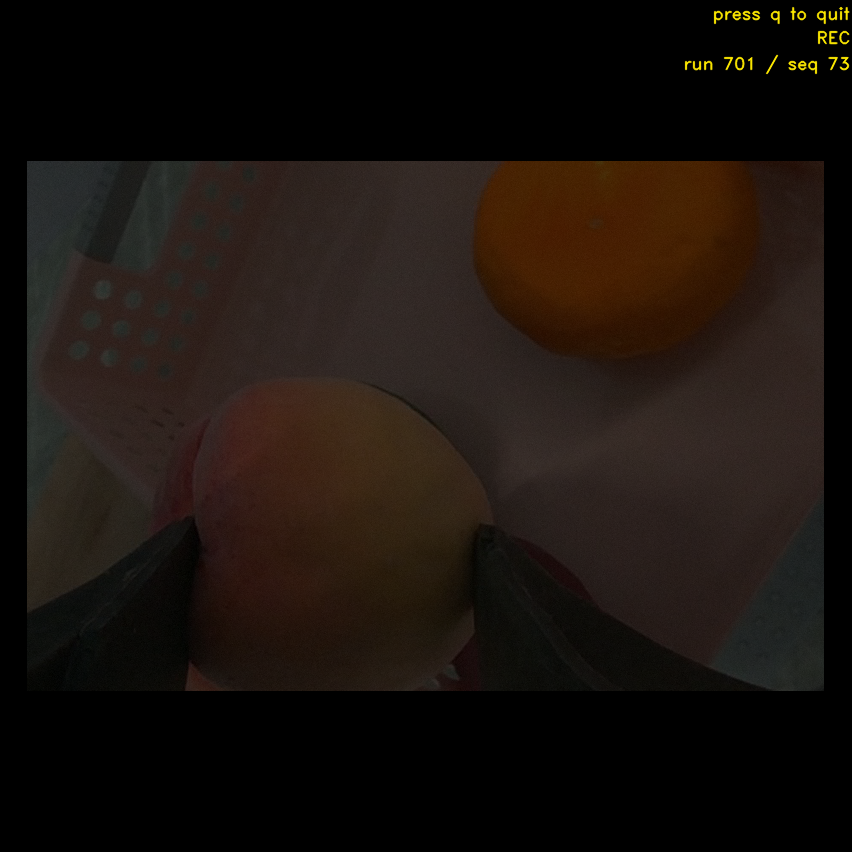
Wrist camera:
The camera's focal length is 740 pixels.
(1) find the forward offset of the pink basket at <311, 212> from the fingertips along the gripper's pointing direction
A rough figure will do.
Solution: ~0.23 m.
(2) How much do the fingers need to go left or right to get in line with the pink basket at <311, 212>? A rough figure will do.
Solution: 0.02 m left.
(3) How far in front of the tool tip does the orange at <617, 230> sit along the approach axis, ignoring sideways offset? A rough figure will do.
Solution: ~0.10 m.
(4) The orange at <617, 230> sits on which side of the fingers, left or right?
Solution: Right.
